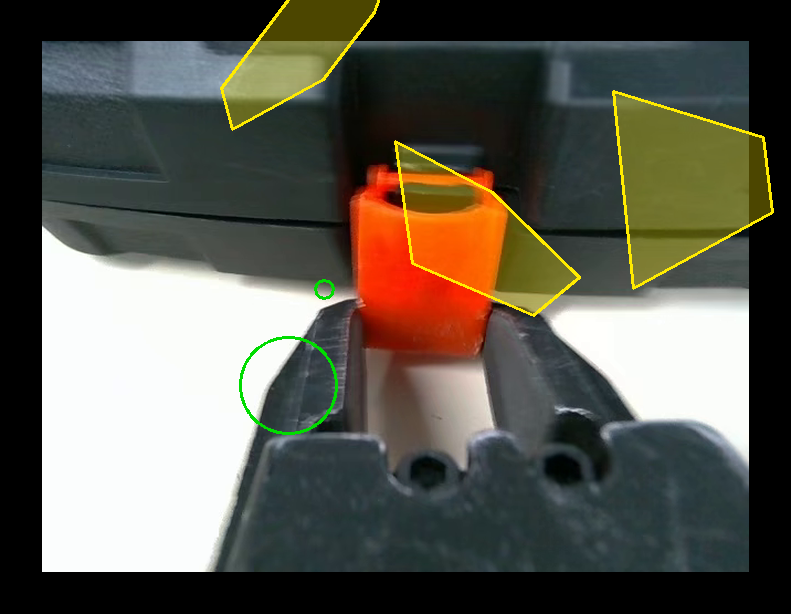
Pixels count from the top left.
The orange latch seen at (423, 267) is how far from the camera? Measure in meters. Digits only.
0.084

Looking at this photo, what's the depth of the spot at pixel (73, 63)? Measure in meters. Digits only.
0.072

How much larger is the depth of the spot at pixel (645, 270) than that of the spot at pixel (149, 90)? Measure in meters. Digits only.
0.031

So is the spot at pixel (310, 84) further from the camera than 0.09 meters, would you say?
No.

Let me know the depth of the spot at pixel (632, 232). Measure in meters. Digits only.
0.087

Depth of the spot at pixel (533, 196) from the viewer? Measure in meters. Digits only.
0.083

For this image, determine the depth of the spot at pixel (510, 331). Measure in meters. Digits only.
0.081

